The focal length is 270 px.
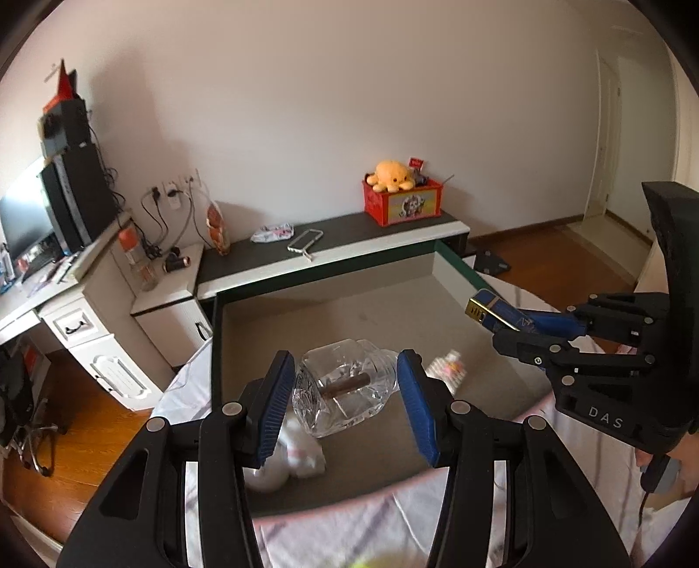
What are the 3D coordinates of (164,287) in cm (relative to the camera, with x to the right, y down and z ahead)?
(-69.3, -0.2, 88.2)

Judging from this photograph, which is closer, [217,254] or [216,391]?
[216,391]

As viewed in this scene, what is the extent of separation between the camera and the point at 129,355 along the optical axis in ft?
2.37

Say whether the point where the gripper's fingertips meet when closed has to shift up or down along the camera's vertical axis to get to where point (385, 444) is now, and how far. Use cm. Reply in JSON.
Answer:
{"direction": "down", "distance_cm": 9.3}

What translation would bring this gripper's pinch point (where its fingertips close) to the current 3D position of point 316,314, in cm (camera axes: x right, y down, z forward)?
(-3.1, -0.3, 18.6)

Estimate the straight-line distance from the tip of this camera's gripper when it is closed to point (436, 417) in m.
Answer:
0.07

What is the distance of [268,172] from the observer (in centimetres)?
106.1

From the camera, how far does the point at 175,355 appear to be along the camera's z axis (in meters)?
0.98

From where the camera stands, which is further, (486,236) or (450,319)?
(486,236)

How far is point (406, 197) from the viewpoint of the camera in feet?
3.61

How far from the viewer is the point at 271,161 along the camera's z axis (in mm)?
1038

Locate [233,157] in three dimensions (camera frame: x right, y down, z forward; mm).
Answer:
(-457, -545, 971)

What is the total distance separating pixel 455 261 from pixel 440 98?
1264 millimetres

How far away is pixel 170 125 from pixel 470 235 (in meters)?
1.82

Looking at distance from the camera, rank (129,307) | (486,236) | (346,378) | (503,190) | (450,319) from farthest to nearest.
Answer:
1. (486,236)
2. (503,190)
3. (129,307)
4. (450,319)
5. (346,378)

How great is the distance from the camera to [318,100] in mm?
938

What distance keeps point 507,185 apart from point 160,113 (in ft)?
6.70

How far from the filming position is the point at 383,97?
3.294 feet

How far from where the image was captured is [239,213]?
111.8 cm

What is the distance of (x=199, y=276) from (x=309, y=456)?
1009mm

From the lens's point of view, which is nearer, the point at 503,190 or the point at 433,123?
the point at 433,123

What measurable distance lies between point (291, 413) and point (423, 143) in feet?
4.57

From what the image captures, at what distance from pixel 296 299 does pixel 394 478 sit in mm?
219

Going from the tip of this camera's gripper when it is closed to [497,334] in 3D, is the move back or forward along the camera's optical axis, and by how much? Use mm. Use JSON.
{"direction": "forward", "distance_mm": 20}

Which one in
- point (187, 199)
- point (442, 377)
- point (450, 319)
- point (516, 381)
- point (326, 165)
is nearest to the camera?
point (442, 377)

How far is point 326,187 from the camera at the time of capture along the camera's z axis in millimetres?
1189

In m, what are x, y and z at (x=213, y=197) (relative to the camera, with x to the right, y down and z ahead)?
(-0.566, -0.393, 1.035)
